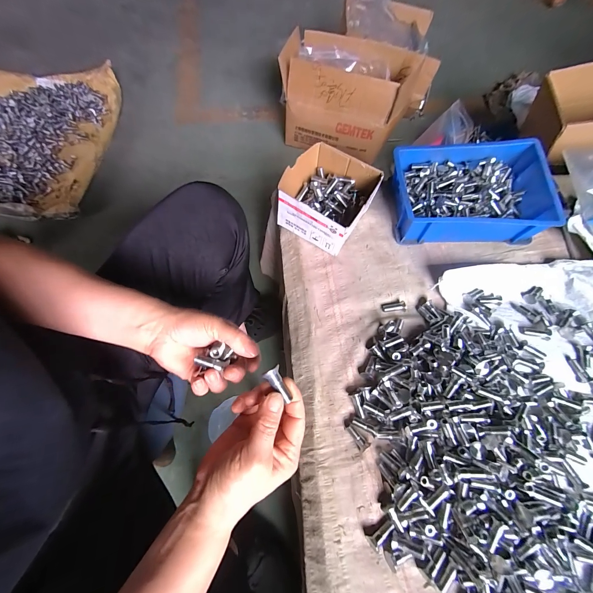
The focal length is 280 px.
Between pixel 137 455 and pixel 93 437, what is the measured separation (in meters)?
0.117

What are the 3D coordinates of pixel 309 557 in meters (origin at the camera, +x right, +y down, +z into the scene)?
(0.016, 0.321, 0.341)

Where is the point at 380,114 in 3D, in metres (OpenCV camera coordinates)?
(0.270, -0.588, 0.893)

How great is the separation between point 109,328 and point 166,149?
42.42 inches

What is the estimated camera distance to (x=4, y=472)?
17.9 centimetres

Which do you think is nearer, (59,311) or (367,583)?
(59,311)

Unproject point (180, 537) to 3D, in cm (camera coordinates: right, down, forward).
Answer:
(-9.0, 18.6, 21.4)

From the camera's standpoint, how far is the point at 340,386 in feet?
1.319

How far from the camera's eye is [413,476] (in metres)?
0.350

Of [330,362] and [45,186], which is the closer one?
[330,362]

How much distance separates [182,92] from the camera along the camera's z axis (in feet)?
4.333

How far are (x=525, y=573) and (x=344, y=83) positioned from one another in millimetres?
1107

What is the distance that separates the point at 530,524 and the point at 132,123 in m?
1.530

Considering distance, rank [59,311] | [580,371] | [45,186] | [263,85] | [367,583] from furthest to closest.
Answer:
1. [263,85]
2. [45,186]
3. [580,371]
4. [367,583]
5. [59,311]

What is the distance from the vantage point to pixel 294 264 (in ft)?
1.596

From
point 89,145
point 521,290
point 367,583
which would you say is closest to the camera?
point 367,583

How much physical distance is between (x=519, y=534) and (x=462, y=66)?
2175 millimetres

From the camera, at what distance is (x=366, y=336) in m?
0.434

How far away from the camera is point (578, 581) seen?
32.1 centimetres

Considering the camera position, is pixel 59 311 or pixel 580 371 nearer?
pixel 59 311

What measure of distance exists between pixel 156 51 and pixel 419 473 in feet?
6.365

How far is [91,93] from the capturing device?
3.690 ft

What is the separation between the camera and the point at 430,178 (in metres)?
0.520
